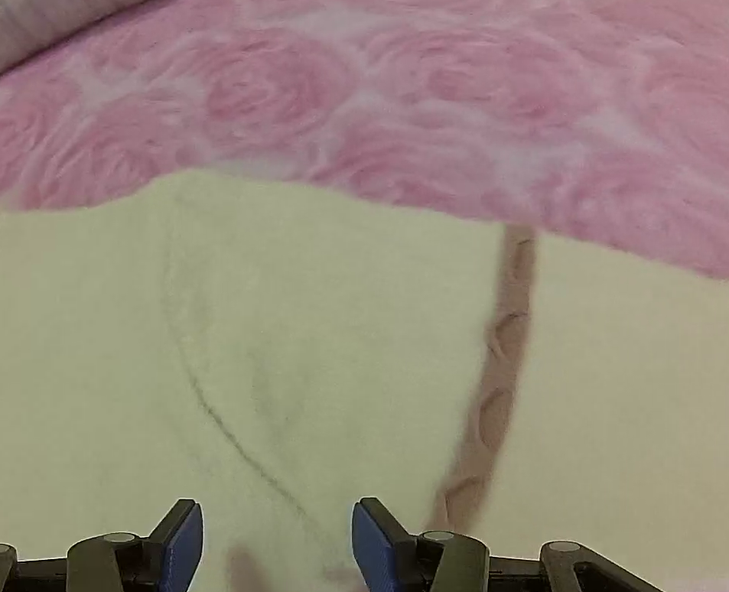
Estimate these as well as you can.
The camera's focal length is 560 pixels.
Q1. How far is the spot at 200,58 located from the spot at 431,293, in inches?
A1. Around 9 in, point to point.

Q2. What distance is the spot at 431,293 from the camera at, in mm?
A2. 239 mm or so.

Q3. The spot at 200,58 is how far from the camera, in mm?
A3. Roughly 356 mm from the viewpoint.

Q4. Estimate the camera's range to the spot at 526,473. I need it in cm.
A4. Estimated at 20 cm.

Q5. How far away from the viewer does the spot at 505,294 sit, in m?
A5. I'd say 0.23 m.

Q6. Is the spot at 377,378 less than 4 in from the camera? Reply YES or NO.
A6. NO

